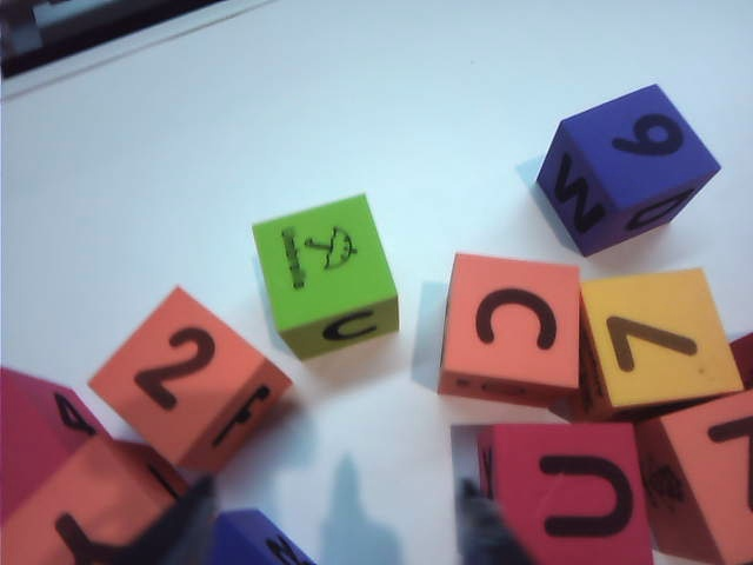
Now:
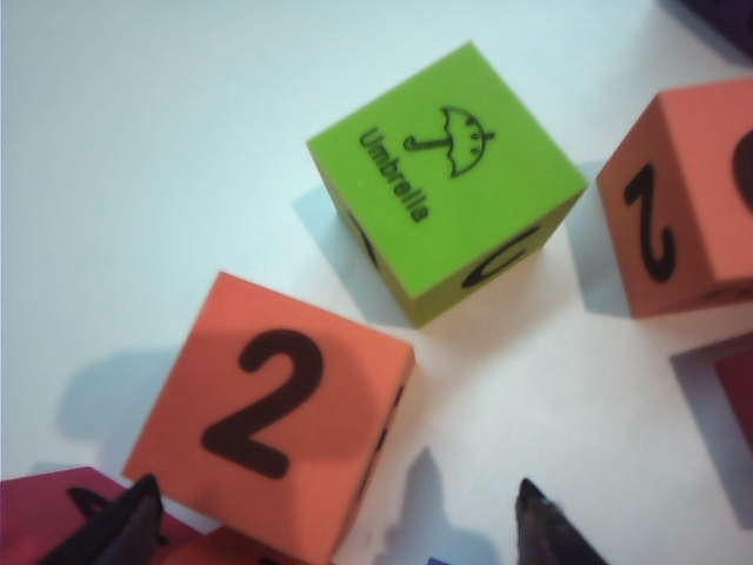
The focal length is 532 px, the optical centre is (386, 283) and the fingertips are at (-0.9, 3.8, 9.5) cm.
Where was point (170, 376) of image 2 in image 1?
[129, 338]
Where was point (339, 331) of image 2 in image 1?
[229, 338]
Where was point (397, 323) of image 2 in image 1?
[289, 352]
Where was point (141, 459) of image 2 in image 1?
[98, 379]
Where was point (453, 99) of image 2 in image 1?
[341, 224]
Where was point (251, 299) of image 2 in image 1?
[188, 306]
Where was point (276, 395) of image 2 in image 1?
[183, 364]
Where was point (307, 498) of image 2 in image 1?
[179, 425]
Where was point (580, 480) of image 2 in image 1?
[363, 485]
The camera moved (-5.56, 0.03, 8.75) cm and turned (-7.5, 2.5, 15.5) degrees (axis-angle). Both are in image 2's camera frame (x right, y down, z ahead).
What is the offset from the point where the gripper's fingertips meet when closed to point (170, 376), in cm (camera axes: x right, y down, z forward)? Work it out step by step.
In image 1: (129, 338)
Lens distortion: small
Corrected for the turn = (129, 338) rotated by (7.5, -2.5, -15.5) degrees = (119, 340)
Shift in x = 119 - 170 = -51 px
Pixels from centre = 119 - 386 = -267 px
Depth = (focal length * move right - pixels from centre * move ahead) / shift = (532 * (-5.56) - (-267) * 8.75) / (-51) = (-2957.92 - (-2336.25)) / (-51) = -621.67 / (-51) = 12.2 cm
Right of the camera = (x - centre x) * depth / focal length = (170 - 386) * 12.2 / 532 = -5.0 cm
Down from the camera = (y - centre y) * depth / focal length = (376 - 283) * 12.2 / 532 = 2.1 cm
Offset = (right, down, depth) - fingertips = (-5.0, 2.1, 12.2) - (-0.9, 3.8, 9.5) = (-4.1, -1.7, 2.7) cm
Between the fingers? no
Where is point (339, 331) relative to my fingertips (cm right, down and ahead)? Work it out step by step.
In image 1: (229, 338)
Lens distortion: small
Corrected for the turn = (229, 338) rotated by (7.5, -2.5, -15.5) degrees = (217, 312)
Shift in x = 217 - 339 = -122 px
Pixels from centre = 217 - 386 = -169 px
Depth = (focal length * move right - pixels from centre * move ahead) / shift = (532 * (-5.56) - (-169) * 8.75) / (-122) = (-2957.92 - (-1478.75)) / (-122) = -1479.17 / (-122) = 12.1 cm
Right of the camera = (x - centre x) * depth / focal length = (339 - 386) * 12.1 / 532 = -1.1 cm
Down from the camera = (y - centre y) * depth / focal length = (331 - 283) * 12.1 / 532 = 1.1 cm
Offset = (right, down, depth) - fingertips = (-1.1, 1.1, 12.1) - (-0.9, 3.8, 9.5) = (-0.2, -2.7, 2.6) cm
Between the fingers? no
